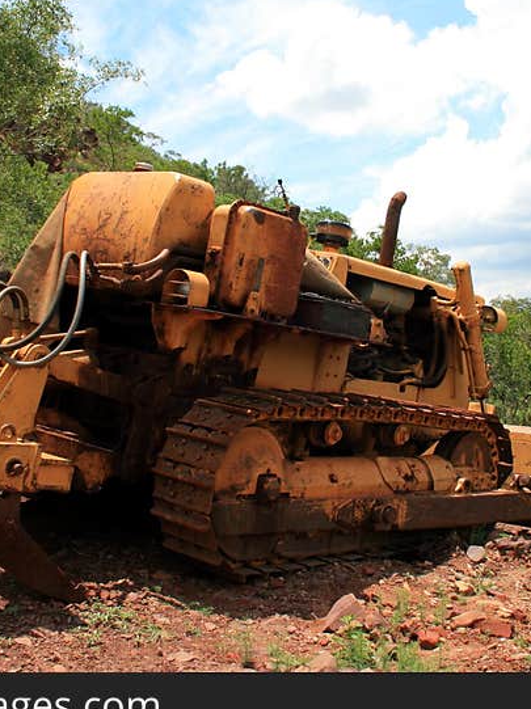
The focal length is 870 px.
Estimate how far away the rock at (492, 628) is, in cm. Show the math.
Edge pixels: (476, 623), (513, 631)
Real size ~ 20.5 cm
Size in the image = sqrt((513 - 476)**2 + (631 - 623)**2) = 38 px
Depth = focal length * real size / size in the image = 870 * 20.5 / 38 = 469.3 cm
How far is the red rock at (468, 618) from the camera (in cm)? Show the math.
Edge pixels: (451, 620), (486, 618)
Real size ~ 19.2 cm
Size in the image = sqrt((486 - 451)**2 + (620 - 618)**2) = 35 px
Depth = focal length * real size / size in the image = 870 * 19.2 / 35 = 477.3 cm
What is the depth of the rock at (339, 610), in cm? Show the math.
Edge pixels: (320, 627), (361, 601)
Real size ~ 26.1 cm
Size in the image = sqrt((361 - 320)**2 + (627 - 601)**2) = 49 px
Depth = focal length * real size / size in the image = 870 * 26.1 / 49 = 463.4 cm
